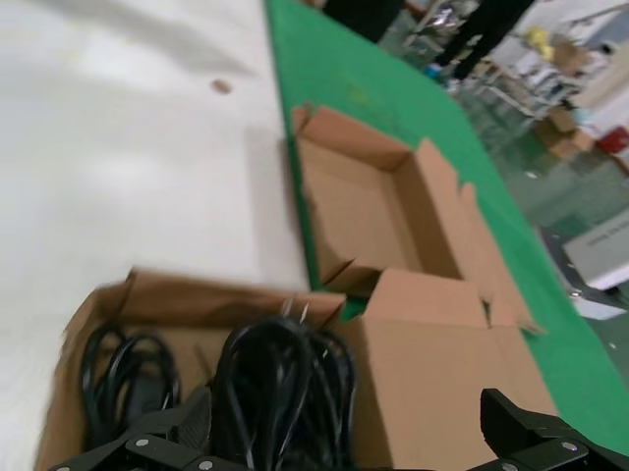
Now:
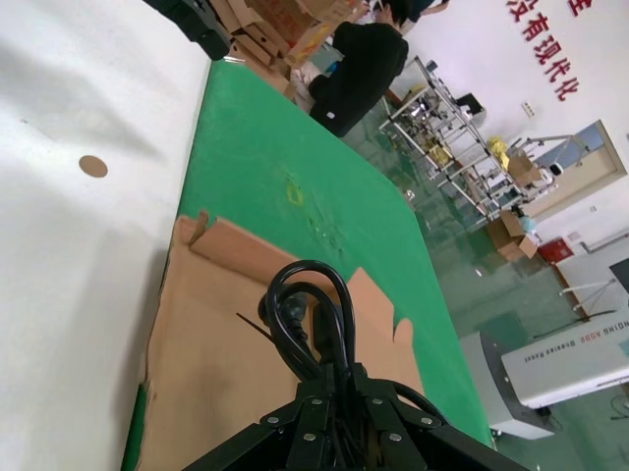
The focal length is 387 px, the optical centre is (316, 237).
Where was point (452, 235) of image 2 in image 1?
[498, 143]
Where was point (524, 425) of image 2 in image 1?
[594, 305]
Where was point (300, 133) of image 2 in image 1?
[348, 47]
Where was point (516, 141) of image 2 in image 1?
[557, 27]
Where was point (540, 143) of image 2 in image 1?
[585, 23]
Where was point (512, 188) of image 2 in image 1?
[559, 81]
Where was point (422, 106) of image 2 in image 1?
[449, 11]
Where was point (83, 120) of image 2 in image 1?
[201, 55]
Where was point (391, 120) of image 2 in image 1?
[417, 33]
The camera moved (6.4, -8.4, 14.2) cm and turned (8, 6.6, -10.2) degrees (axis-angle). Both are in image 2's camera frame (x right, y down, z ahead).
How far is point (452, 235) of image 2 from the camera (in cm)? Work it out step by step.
Match in image 1: (498, 143)
Lens distortion: small
With the camera's turn undone = (498, 143) rotated by (-8, -6.6, 10.2) degrees = (452, 229)
Parallax in y = 229 - 235 = -6 px, too small to triangulate
Estimated depth: about 415.9 cm
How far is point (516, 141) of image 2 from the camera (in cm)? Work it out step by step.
Match in image 1: (557, 27)
Lens distortion: small
With the camera's turn undone = (557, 27) rotated by (-8, -6.6, 10.2) degrees = (513, 139)
Parallax in x = 513 - 516 = -3 px, too small to triangulate
Estimated depth: about 552.4 cm
